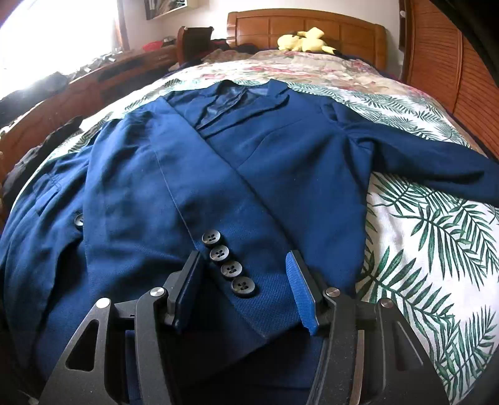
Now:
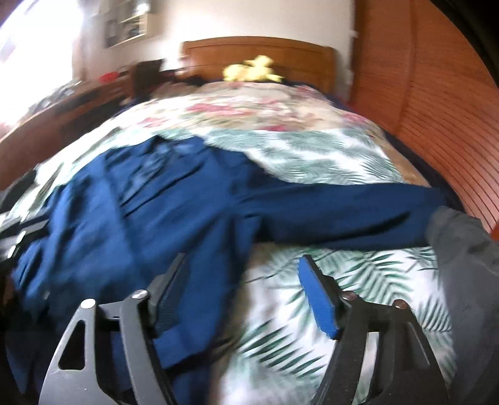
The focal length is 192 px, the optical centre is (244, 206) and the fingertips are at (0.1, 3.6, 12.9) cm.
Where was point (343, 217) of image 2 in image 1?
[438, 160]
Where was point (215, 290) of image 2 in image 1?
[348, 209]
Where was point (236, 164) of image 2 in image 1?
[326, 103]
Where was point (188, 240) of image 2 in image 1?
[299, 157]
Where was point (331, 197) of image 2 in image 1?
[422, 144]
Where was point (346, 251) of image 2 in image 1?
[443, 193]
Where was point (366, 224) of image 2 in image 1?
[456, 170]
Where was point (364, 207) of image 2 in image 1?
[450, 158]
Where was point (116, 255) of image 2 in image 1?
[203, 167]
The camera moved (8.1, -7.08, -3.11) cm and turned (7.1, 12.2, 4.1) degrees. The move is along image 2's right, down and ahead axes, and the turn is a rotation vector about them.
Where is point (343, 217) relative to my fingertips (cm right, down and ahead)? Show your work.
Same point in image 1: (438, 160)
Lens distortion: too large to triangulate
Depth: about 24.0 cm
Right of the camera: about 13.5 cm
Down from the camera: about 1.5 cm
Offset = (right, down, depth) - fingertips = (13.5, 1.5, 24.0) - (0.1, 3.6, 12.9) = (13.4, -2.1, 11.1) cm
Would the fingertips close on that exact spot? no
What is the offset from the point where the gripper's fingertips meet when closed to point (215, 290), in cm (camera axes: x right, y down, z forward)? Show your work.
Same point in image 1: (348, 209)
Lens distortion: too large to triangulate
Depth: about 17.7 cm
Right of the camera: about -3.0 cm
Down from the camera: about 8.4 cm
Offset = (right, down, depth) - fingertips = (-3.0, 8.4, 17.7) - (0.1, 3.6, 12.9) = (-3.1, 4.8, 4.8) cm
Would the fingertips close on that exact spot? no
